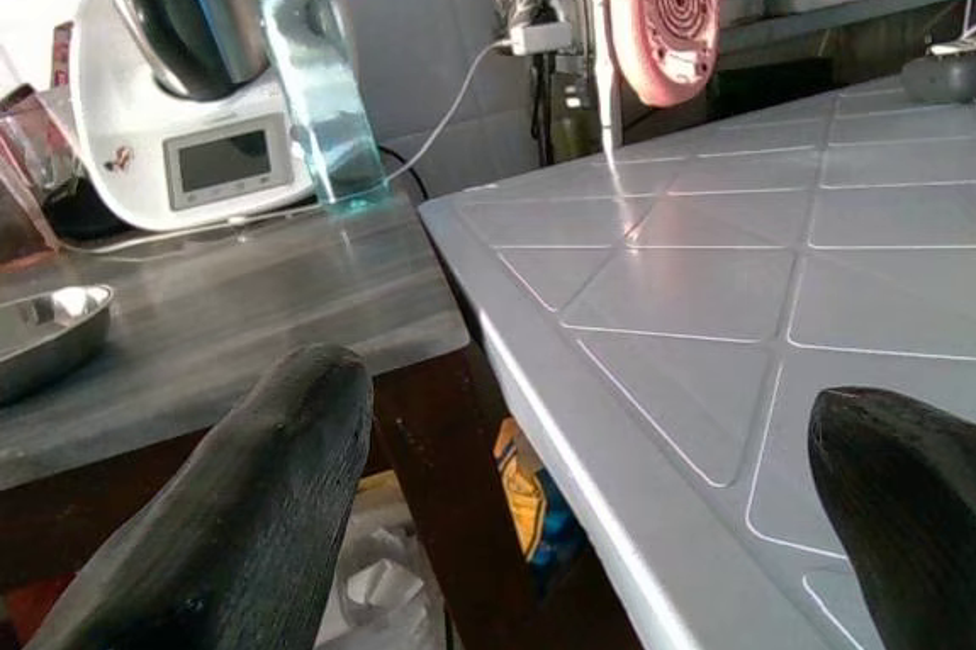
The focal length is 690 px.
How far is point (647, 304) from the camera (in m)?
0.33
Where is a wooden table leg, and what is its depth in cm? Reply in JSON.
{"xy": [431, 426], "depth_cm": 41.5}
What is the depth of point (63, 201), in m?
0.82
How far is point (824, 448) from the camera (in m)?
0.10
